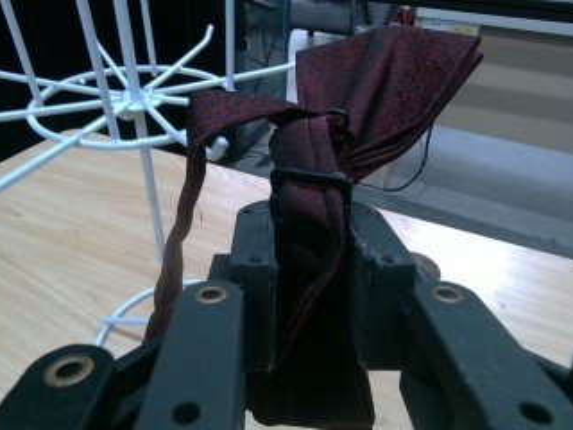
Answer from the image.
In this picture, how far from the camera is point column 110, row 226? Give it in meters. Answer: Around 0.423 meters.
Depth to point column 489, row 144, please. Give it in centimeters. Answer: It's 203.4 centimeters away.
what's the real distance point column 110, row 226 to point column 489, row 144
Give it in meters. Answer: Straight line: 2.070 meters.
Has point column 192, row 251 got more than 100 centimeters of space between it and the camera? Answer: nope
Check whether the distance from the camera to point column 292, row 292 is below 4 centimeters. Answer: nope
